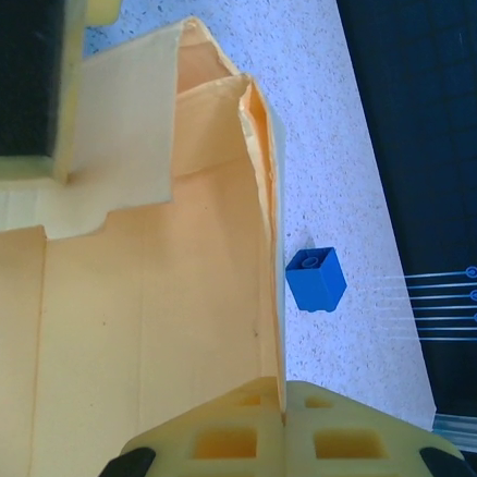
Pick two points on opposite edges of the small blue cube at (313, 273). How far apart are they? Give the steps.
Physical span ≈ 5.2 cm
Edge pixels: (305, 249), (326, 310)
Span in the image = √((326 - 305)² + (310 - 249)²) = 65 px
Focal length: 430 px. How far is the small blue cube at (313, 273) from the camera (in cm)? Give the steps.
Depth = focal length × physical span / span in the image = 430 × 5.2 / 65 = 34.4 cm
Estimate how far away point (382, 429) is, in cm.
6.9
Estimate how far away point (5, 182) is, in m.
0.060
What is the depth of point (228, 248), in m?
0.129
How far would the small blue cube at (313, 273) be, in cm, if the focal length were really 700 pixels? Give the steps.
Depth = focal length × physical span / span in the image = 700 × 5.2 / 65 = 56.0 cm
